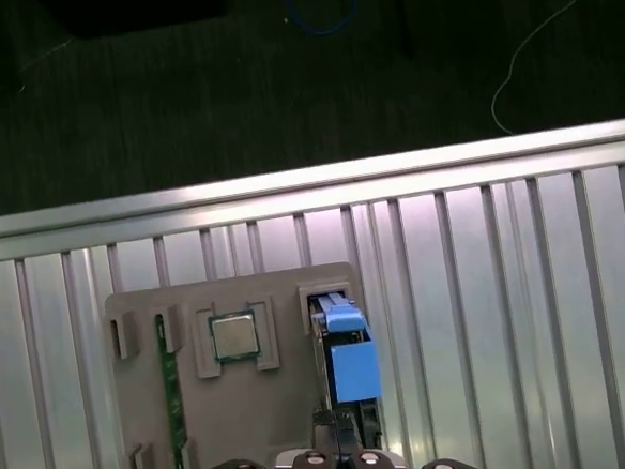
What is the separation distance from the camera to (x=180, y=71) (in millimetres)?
1172

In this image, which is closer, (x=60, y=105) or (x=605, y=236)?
(x=605, y=236)

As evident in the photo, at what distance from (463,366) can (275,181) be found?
0.723ft

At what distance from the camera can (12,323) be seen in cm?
34.3

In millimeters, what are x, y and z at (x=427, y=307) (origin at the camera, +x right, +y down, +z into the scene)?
(95, 61, 351)

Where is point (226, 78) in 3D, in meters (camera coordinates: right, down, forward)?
(-0.238, -0.430, 1.175)

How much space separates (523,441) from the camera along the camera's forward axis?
1.148 feet

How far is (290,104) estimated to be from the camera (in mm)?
1178

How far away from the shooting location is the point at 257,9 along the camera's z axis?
118.7 centimetres

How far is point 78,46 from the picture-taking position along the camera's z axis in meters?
1.165

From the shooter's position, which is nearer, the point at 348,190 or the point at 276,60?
the point at 348,190

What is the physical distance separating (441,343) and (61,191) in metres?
1.152

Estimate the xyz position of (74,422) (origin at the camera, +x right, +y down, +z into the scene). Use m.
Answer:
(-0.198, 0.156, 0.340)

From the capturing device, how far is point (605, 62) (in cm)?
122.2

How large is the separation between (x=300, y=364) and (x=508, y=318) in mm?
178

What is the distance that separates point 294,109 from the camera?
117.8 cm

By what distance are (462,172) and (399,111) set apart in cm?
88.6

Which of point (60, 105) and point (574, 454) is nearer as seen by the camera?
point (574, 454)

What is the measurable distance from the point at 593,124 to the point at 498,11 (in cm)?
105.9

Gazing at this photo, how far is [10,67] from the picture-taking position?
3.809 ft

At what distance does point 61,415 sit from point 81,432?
0.071 feet
